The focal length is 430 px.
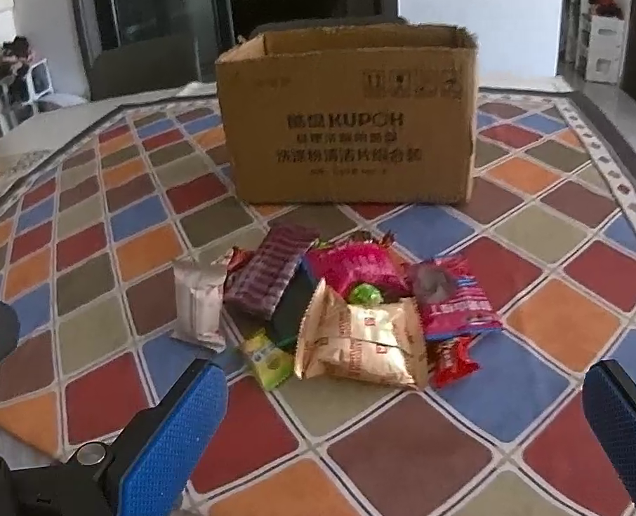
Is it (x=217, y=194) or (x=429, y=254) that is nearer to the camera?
(x=429, y=254)

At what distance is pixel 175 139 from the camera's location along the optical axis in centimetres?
63.5

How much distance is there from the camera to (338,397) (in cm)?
25.3

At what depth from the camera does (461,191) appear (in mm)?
377

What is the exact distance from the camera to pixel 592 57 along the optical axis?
2731 millimetres

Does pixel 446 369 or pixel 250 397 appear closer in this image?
pixel 446 369

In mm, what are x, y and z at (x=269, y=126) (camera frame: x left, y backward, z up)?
(46, -375, 116)

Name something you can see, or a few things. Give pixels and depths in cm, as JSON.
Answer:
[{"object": "magenta bag", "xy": [352, 266], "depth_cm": 29.7}, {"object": "open box", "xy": [349, 123], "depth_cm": 35.8}, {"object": "red wrapper", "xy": [453, 358], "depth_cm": 24.2}, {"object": "purple striped pack", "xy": [267, 268], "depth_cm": 32.5}, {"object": "pink bag", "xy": [459, 297], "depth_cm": 27.6}, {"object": "small green pack", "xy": [267, 358], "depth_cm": 26.9}]

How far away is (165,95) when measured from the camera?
0.880 meters

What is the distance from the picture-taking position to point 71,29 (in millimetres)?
1685

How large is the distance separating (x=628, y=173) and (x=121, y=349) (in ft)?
1.783

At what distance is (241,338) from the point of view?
11.87 inches

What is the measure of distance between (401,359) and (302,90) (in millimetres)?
233

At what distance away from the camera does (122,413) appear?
260 millimetres

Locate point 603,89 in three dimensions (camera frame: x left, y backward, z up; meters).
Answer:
(-2.231, -2.716, 1.359)

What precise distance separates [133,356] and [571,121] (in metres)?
0.613

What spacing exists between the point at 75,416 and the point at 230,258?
0.577 feet

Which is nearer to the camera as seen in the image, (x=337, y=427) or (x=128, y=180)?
(x=337, y=427)
